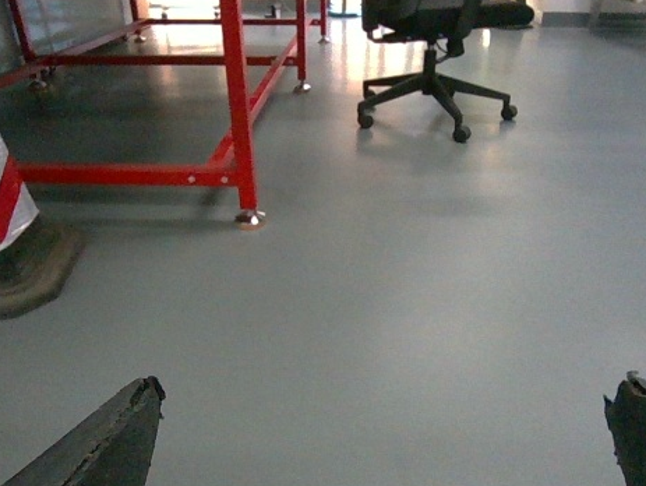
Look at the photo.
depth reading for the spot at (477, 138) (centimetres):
205
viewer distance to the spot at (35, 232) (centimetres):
127
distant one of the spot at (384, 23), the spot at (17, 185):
spot at (384, 23)
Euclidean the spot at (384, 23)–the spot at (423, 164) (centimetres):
55
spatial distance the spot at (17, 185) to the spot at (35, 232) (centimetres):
12
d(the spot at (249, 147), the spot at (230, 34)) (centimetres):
26
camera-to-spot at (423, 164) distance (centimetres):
182
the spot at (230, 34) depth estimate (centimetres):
121
